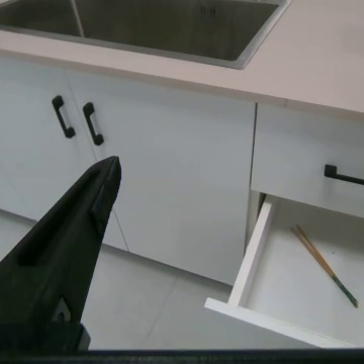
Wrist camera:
**So how far away from us is the spot at column 149, row 164 in this picture (inches)? Format: JSON**
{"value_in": 29.6}

**what depth is the spot at column 184, row 295 at
I need it in inches. Format: JSON**
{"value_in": 41.6}

**distance camera the spot at column 292, row 228
I need it in inches. Format: JSON**
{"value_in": 31.4}

**Please tell me whether the spot at column 114, row 37 or the spot at column 307, row 320 is farther from the camera. Format: JSON**
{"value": "spot at column 114, row 37"}

**Give the depth of the drawer at column 247, row 268 relative to the camera. I need it in inches. Format: JSON**
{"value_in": 23.7}

**The spot at column 261, row 192 is how far from the camera (inches)? Format: JSON**
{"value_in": 26.3}

**What is the distance between the camera and the spot at column 285, row 156 (inches)? Format: JSON**
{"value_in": 23.0}

